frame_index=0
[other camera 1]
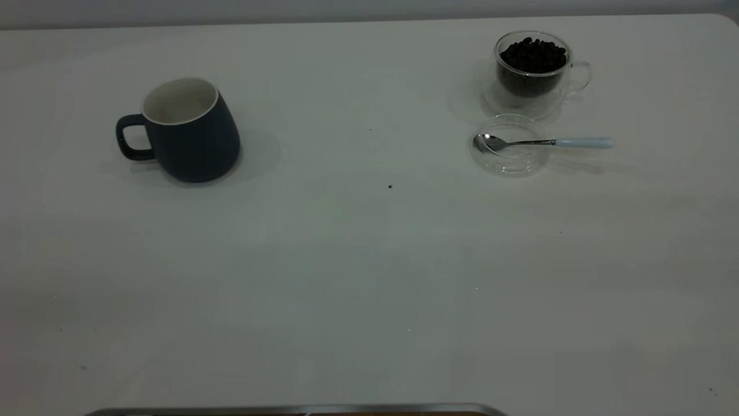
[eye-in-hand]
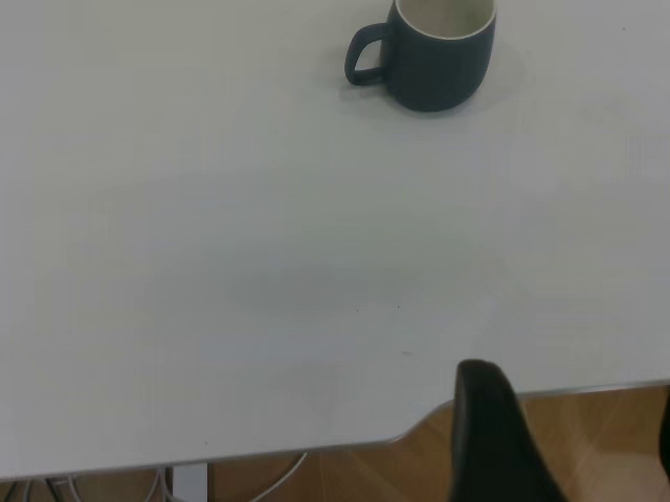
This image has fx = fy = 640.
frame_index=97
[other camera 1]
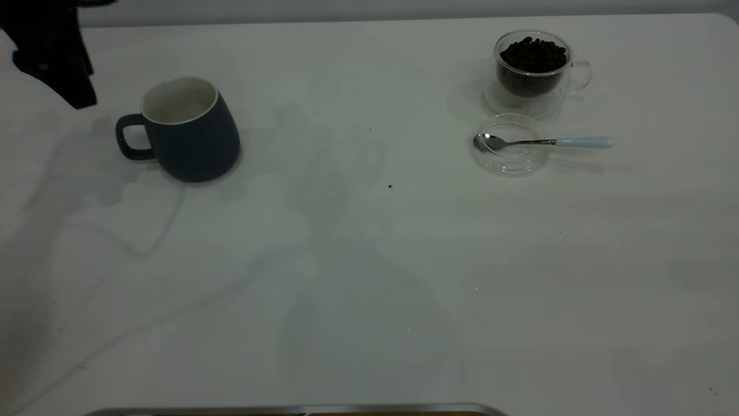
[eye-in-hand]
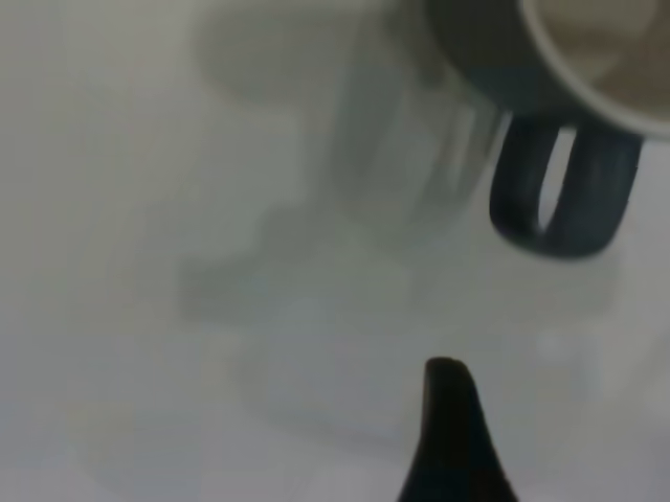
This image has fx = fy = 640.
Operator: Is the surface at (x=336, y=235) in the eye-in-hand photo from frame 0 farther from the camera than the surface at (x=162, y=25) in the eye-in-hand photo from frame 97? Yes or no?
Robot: Yes
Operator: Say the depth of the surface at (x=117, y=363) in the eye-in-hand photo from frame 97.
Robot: 25.7 centimetres
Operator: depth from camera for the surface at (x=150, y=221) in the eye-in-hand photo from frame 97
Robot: 23.9 centimetres
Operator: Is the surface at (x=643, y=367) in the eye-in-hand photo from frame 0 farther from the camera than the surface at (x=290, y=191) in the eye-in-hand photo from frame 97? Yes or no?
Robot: Yes
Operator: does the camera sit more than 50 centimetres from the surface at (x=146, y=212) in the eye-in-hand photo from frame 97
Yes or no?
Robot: No
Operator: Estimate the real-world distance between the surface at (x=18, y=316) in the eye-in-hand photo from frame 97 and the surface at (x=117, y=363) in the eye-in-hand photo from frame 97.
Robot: 4.1 centimetres
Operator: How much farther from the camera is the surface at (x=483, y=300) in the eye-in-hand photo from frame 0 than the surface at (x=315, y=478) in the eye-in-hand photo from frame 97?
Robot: 22.9 centimetres
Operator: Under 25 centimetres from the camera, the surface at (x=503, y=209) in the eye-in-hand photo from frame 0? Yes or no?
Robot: No
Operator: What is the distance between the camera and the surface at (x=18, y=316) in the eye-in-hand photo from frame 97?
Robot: 25.0 centimetres
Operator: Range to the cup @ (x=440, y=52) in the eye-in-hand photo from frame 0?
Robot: 49.8 centimetres
